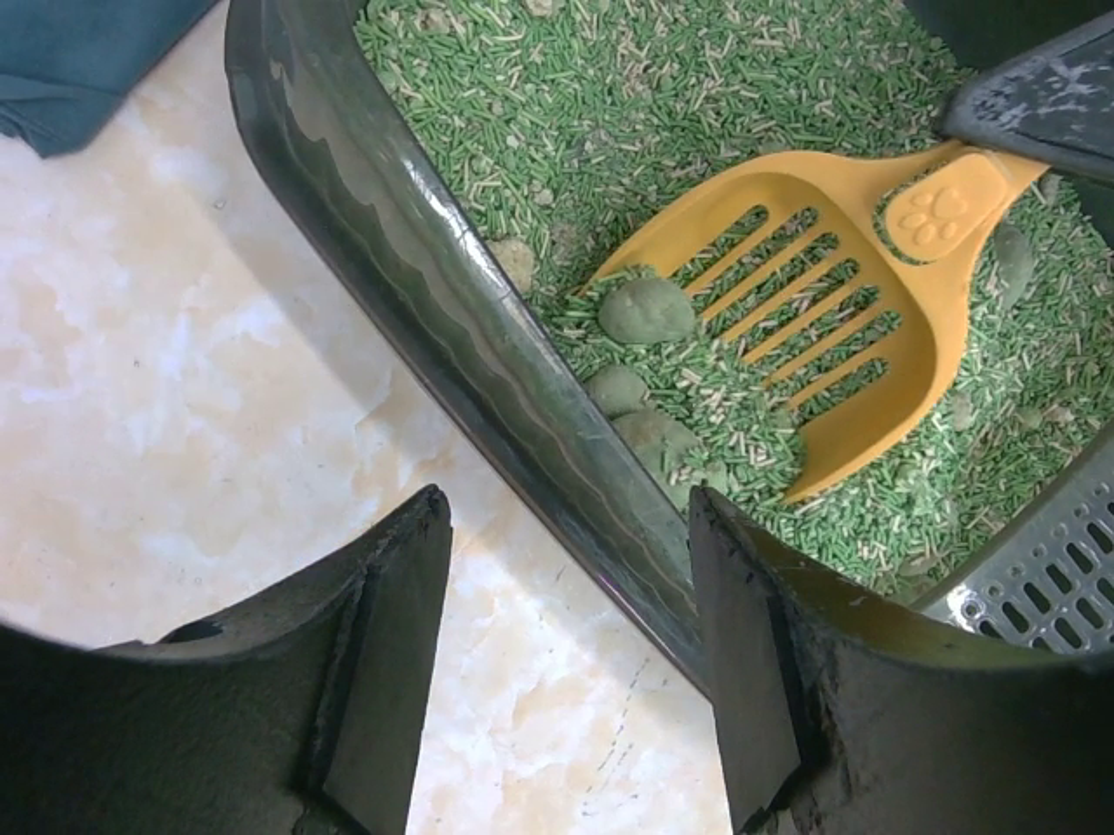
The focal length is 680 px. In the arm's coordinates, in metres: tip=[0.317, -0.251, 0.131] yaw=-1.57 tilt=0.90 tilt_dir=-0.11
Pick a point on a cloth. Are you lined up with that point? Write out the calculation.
Cloth: at (75, 56)
Where the gripper would land if lowered straight down: (552, 489)
Offset right in the image ≈ -0.150 m
Offset up in the image ≈ 0.138 m
Image right, in the arm's axes = (cos(yaw), sin(yaw)) = (cos(-1.57), sin(-1.57)) = (0.001, -1.000)
Image up, in the arm's axes = (-sin(yaw), cos(yaw)) = (1.000, 0.001)
Move = offset right × image right + offset up × image up = -0.150 × (0.001, -1.000) + 0.138 × (1.000, 0.001) = (0.138, 0.150) m
Target = tip + move = (0.317, -0.251) + (0.138, 0.150) = (0.455, -0.101) m
Length of the move = √(0.138² + 0.150²) = 0.204 m
Lined up (within 0.02 m)? 0.204 ≥ 0.02, so no
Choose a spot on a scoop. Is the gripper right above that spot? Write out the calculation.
Scoop: at (942, 216)
Where the gripper would land if lowered straight down: (552, 489)
Offset right in the image ≈ 0.098 m
Offset up in the image ≈ 0.071 m
Image right, in the arm's axes = (cos(yaw), sin(yaw)) = (cos(-1.57), sin(-1.57)) = (0.001, -1.000)
Image up, in the arm's axes = (-sin(yaw), cos(yaw)) = (1.000, 0.001)
Move = offset right × image right + offset up × image up = 0.098 × (0.001, -1.000) + 0.071 × (1.000, 0.001) = (0.071, -0.098) m
Target = tip + move = (0.317, -0.251) + (0.071, -0.098) = (0.388, -0.349) m
Length of the move = √(0.071² + (-0.098)²) = 0.121 m
Lined up (within 0.02 m)? 0.121 ≥ 0.02, so no
